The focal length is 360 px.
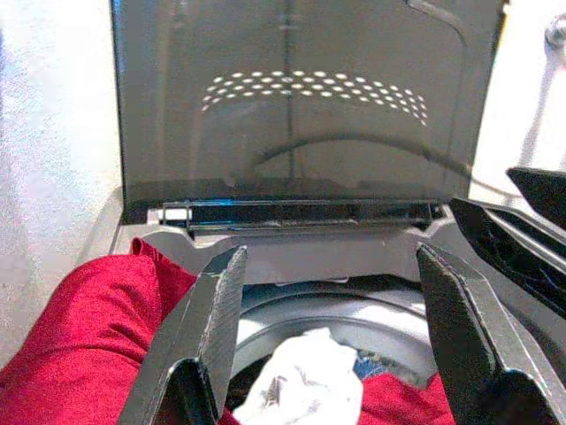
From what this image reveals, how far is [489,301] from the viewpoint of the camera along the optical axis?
77 mm

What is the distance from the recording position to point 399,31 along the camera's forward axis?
42.7 cm

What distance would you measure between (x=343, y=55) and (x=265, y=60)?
93 millimetres

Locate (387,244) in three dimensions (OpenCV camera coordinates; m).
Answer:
(0.137, 0.044, 0.483)

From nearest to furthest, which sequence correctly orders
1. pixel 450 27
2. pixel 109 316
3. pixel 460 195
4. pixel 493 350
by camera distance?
1. pixel 493 350
2. pixel 109 316
3. pixel 450 27
4. pixel 460 195

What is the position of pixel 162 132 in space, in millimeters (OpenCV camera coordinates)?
(-125, -81, 367)

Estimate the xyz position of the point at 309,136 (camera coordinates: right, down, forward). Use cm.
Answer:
(2.8, -8.9, 42.9)

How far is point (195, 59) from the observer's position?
1.175 feet

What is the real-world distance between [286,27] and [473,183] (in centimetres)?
35.9

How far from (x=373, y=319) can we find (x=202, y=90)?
0.40 meters

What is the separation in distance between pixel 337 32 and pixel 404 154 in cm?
18.2

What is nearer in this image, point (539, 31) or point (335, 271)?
point (335, 271)

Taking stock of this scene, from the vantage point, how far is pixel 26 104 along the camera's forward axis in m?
0.48

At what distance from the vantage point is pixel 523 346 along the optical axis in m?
0.07

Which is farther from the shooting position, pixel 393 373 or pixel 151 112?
pixel 393 373

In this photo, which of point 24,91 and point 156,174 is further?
point 24,91

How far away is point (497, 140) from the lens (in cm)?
68.7

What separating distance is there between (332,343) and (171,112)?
342 mm

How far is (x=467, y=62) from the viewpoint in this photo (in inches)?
18.70

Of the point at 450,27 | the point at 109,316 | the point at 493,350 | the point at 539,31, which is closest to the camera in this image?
the point at 493,350

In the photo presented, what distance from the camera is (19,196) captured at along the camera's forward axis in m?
0.51

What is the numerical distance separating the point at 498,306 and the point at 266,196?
366 mm

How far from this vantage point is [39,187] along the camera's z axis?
20.40 inches
